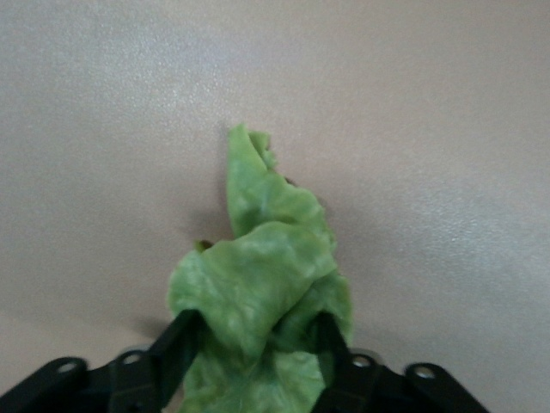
**How does the arm need to move the fingertips, in the gripper frame, to reach the crinkled green leaf at <262, 284>?**
Estimate: 0.5 cm right, 3.9 cm up and 3.8 cm back.

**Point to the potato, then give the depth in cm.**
I don't see any potato in this image.

